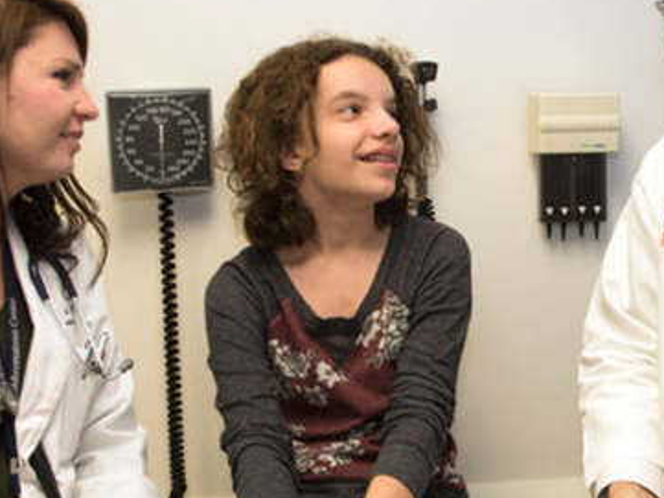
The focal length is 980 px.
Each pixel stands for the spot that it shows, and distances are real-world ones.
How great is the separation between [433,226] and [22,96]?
0.75 metres

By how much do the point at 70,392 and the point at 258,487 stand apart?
33 cm

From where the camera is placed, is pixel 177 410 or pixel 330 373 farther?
pixel 177 410

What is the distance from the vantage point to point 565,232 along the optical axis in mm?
2192

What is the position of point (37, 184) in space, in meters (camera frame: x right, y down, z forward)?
(-0.45, -0.10, 1.58)

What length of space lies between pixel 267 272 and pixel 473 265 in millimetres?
605

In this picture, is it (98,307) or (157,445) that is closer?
(98,307)

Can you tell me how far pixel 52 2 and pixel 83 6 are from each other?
663 millimetres

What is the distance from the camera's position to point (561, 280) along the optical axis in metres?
2.21

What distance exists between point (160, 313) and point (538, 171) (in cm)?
89

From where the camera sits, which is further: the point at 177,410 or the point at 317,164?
the point at 177,410

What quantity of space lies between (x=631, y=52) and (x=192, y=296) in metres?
1.12

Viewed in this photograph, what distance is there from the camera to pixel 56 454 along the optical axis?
57.6 inches

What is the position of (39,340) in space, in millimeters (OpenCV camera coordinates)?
(-415, 133, 1453)

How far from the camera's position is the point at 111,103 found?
2100 millimetres

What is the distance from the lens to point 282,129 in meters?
1.82

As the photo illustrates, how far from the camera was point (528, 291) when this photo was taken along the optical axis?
2.21 m

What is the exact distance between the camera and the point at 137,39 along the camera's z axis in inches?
84.4

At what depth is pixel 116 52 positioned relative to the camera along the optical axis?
7.04 ft

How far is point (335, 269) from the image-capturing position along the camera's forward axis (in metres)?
1.80

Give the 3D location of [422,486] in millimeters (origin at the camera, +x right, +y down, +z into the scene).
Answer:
(147, 388, 1589)
